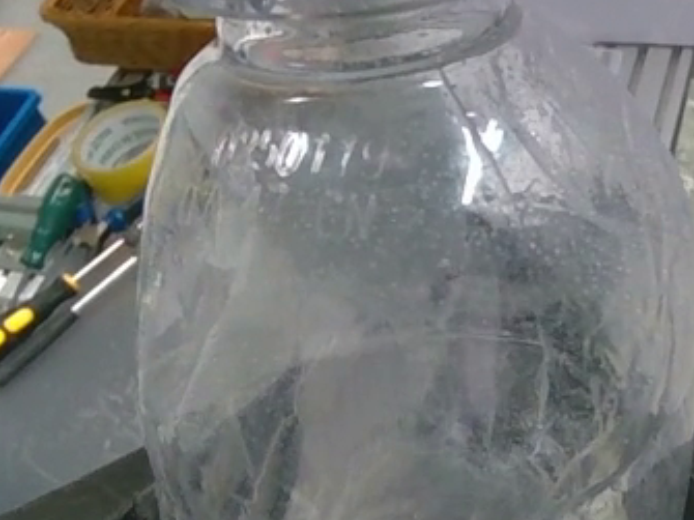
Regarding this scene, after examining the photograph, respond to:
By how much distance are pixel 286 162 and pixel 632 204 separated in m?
0.031

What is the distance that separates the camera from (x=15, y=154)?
1582mm

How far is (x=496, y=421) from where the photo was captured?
0.245 feet

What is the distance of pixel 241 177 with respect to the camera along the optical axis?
3.05 inches

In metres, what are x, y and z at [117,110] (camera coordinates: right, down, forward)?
(-0.209, -0.138, 0.885)

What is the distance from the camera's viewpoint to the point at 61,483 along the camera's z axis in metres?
0.682

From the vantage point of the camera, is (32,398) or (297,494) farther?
(32,398)

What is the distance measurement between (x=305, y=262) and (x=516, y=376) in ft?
0.065

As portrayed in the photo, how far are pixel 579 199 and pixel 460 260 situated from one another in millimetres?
13

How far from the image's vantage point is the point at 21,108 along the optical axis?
1.591m

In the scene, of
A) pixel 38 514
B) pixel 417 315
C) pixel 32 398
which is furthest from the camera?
pixel 32 398

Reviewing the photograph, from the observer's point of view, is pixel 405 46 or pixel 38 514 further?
pixel 38 514

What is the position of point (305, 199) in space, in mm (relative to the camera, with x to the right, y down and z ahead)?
(-3, -5, 74)

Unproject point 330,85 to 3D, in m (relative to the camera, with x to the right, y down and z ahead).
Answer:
(-0.001, -0.014, 0.074)

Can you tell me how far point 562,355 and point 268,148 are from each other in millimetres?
30

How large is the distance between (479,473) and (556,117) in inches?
1.24

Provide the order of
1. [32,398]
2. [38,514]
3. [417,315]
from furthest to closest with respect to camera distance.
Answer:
[32,398], [38,514], [417,315]

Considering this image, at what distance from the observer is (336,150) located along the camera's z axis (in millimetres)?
74

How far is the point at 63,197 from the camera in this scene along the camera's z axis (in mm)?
822

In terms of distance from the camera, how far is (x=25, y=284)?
81.5 cm

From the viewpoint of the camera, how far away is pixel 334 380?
2.91 inches
